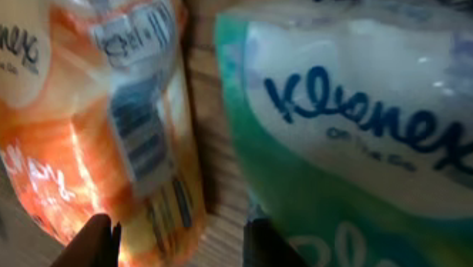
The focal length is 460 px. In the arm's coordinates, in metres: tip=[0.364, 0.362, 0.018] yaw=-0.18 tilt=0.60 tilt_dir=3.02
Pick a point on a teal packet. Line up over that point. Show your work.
Teal packet: pixel (440, 94)
Where the gripper would land: (251, 176)
Error right in the picture: about 0.037 m
Error up in the picture: about 0.044 m
Picture right, in the arm's axes = (cos(yaw), sin(yaw)) = (cos(-0.18), sin(-0.18)) = (0.984, -0.179)
Picture up, in the arm's axes = (-sin(yaw), cos(yaw)) = (0.179, 0.984)
Move = error right * picture right + error up * picture up = 0.037 * (0.984, -0.179) + 0.044 * (0.179, 0.984) = (0.044, 0.037) m
Target = tip + move = (0.364, 0.362) + (0.044, 0.037) = (0.408, 0.399) m
Length of the move = sqrt(0.044^2 + 0.037^2) = 0.057 m
Lined up to begin with (within 0.02 m)? 0.057 >= 0.02, so no
